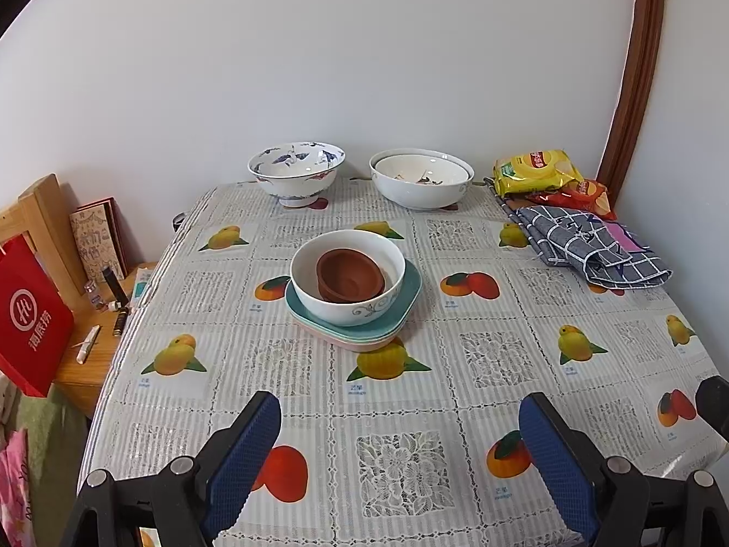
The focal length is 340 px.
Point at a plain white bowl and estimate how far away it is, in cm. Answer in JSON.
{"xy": [443, 172], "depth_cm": 64.7}
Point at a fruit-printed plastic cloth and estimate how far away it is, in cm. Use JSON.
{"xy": [398, 476], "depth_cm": 26.6}
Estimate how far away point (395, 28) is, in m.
0.48
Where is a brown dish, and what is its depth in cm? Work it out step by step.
Position in the image: (349, 276)
Opposite edges: (317, 275), (382, 275)
Apparent size = 382 − 317 = 65 px
True size ≈ 7.0 cm
Distance = focal length × true size / apparent size = 340 × 7.0 / 65 = 36.6 cm
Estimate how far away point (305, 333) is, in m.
0.37
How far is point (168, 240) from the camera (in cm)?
69.7
